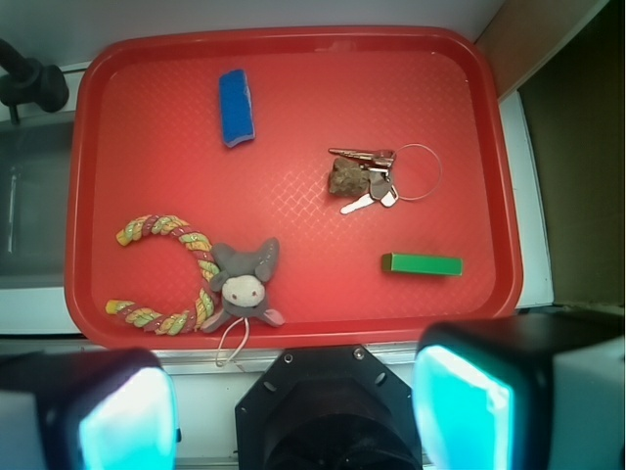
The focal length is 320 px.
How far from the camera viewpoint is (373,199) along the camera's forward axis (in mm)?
300

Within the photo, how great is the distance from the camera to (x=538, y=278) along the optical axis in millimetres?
300

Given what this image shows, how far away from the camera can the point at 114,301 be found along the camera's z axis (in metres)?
0.28

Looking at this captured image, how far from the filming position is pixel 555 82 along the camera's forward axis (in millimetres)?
275

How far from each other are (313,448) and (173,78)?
336 mm

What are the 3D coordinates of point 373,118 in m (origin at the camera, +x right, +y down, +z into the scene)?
(0.074, -0.117, 0.310)

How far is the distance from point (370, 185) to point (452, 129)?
0.10 meters

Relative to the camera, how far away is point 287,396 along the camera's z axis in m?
0.26

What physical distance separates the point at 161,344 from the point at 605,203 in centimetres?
38.3

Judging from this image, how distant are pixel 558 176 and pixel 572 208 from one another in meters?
0.03

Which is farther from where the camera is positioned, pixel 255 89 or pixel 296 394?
pixel 255 89

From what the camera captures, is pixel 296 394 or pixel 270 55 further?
pixel 270 55

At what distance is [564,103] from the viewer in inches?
10.55

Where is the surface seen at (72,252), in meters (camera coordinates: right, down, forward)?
(-0.199, 0.011, 0.276)

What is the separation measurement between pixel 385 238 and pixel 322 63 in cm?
18.4

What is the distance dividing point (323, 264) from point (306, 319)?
0.05 metres

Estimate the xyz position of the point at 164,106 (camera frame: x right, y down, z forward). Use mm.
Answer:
(-129, -130, 308)

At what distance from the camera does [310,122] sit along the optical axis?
308mm

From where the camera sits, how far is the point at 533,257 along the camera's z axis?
0.992ft

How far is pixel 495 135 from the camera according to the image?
29.7 cm

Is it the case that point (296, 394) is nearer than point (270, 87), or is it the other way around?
point (296, 394)
